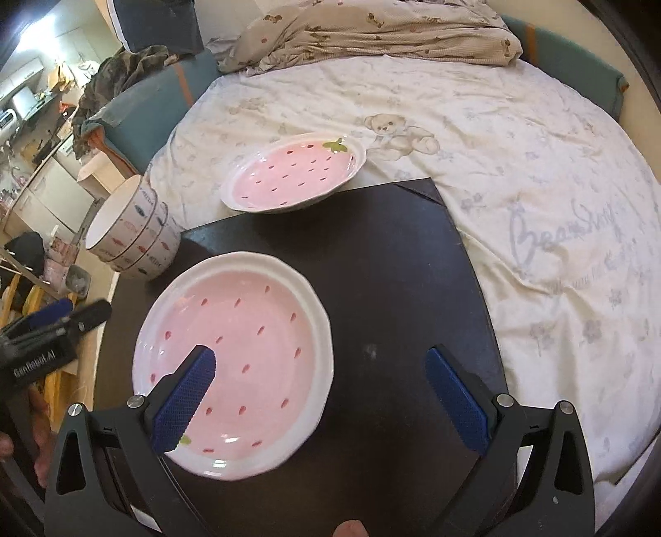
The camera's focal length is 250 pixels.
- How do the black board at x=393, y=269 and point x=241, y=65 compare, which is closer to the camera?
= black board at x=393, y=269
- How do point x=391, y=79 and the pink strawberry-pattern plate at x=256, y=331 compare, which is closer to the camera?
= pink strawberry-pattern plate at x=256, y=331
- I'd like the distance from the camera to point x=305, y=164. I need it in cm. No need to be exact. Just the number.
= 35
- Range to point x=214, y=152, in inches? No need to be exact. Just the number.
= 17
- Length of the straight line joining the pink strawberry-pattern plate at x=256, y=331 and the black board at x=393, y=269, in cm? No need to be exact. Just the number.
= 13
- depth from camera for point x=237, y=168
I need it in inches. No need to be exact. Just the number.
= 14
